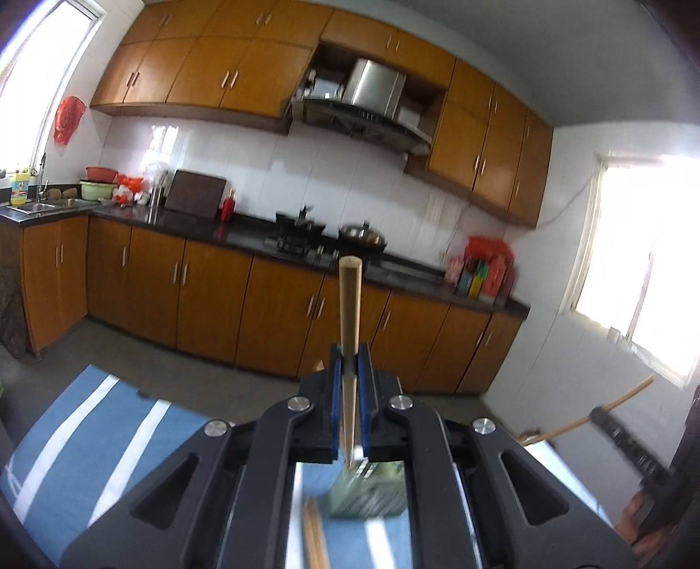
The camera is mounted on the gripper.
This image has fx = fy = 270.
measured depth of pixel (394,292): 143 centimeters
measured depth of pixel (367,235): 151 centimeters
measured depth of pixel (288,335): 139 centimeters
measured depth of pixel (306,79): 130 centimeters
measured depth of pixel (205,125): 144 centimeters
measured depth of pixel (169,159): 145 centimeters
